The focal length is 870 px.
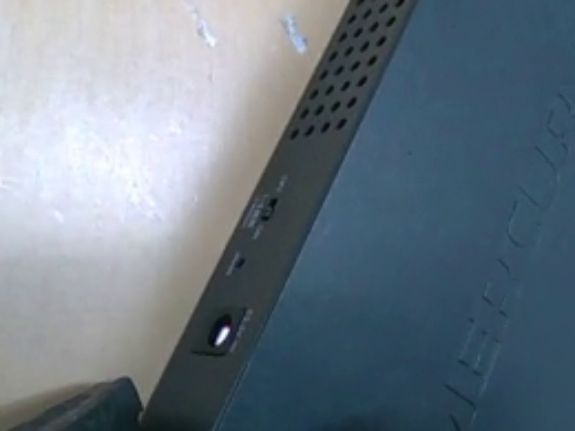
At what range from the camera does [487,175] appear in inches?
6.87

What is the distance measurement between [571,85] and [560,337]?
2.24 inches

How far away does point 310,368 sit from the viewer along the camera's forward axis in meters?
0.147

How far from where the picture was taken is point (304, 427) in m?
0.145

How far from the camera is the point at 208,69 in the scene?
17.1 cm

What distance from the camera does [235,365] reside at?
14.2cm

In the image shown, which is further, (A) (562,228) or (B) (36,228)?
(A) (562,228)

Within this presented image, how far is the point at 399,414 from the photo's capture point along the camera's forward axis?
15.6cm

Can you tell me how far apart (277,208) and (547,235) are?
62 mm

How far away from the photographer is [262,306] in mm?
147

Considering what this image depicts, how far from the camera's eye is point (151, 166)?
162mm

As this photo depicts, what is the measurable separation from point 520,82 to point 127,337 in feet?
0.313

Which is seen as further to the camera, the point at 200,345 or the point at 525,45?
the point at 525,45

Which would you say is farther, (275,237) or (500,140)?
(500,140)

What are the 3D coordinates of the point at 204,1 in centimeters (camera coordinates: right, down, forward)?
(-1.5, -4.0, 17.1)

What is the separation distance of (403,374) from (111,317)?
0.174ft

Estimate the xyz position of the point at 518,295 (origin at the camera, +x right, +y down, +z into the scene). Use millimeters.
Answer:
(49, 17, 177)

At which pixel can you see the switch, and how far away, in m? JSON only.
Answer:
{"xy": [447, 250], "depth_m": 0.167}
